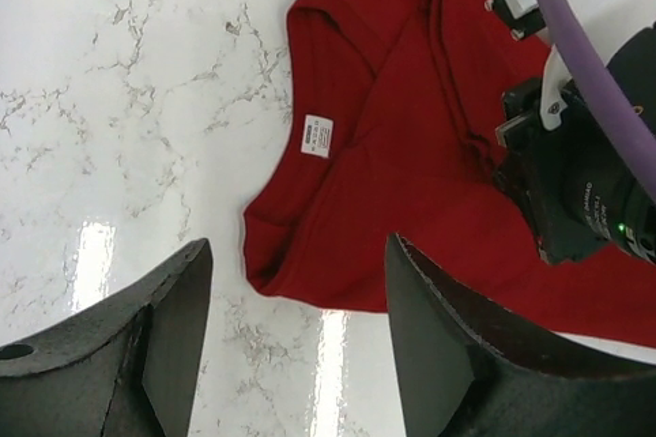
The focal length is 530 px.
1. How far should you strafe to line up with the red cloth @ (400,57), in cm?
About 7.3 cm right, I think.
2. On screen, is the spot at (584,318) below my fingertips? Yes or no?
Yes.
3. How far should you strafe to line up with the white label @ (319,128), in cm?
About 1.4 cm right, I think.
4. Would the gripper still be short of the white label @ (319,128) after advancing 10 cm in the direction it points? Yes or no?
yes
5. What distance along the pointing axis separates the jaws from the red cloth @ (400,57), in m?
It's 0.230 m.
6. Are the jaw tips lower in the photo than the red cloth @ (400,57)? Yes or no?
Yes.
